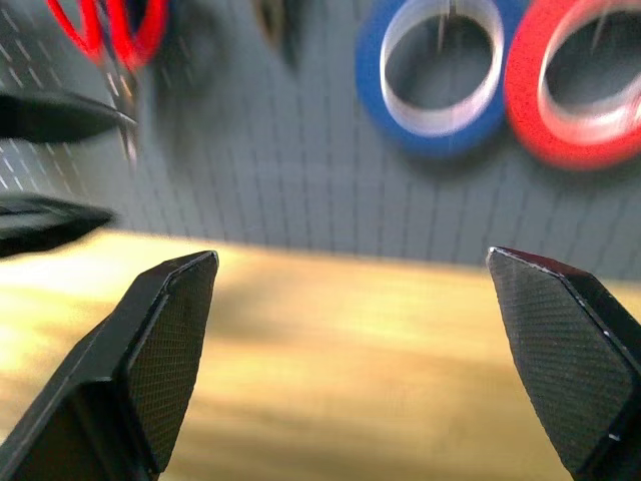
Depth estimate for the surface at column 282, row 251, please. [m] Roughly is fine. Looks like 0.40 m.
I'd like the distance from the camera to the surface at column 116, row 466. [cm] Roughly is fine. About 6 cm from the camera.
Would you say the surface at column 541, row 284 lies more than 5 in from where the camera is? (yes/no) no
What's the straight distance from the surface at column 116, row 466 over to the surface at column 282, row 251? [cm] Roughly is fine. Close to 34 cm.
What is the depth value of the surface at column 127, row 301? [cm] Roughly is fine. Roughly 7 cm from the viewpoint.
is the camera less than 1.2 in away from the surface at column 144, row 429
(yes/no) no
